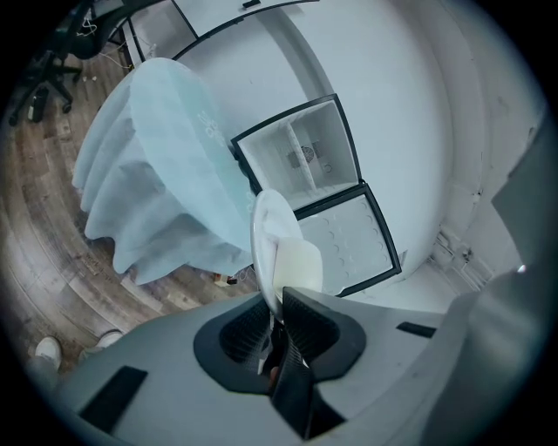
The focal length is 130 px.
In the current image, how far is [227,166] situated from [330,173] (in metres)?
0.562

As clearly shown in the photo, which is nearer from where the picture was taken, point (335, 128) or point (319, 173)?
point (335, 128)

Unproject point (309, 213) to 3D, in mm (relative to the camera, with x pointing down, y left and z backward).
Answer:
(-41, -126, -547)

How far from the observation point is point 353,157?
47.6 cm

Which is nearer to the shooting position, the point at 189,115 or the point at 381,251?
the point at 189,115

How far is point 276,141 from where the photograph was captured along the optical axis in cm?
62.1

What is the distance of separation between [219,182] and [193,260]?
228 millimetres

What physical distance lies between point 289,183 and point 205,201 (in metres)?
0.569

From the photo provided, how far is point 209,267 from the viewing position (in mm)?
363

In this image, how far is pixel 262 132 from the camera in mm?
474

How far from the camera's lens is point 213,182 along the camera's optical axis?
29.4 centimetres

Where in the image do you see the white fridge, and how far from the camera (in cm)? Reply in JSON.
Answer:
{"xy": [308, 155], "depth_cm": 65.7}

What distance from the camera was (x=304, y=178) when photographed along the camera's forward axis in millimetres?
721

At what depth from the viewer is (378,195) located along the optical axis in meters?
1.091

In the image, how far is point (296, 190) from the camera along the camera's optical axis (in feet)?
2.481

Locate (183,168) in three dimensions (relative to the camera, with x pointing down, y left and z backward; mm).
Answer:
(-105, 183, -208)

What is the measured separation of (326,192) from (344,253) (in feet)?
0.926
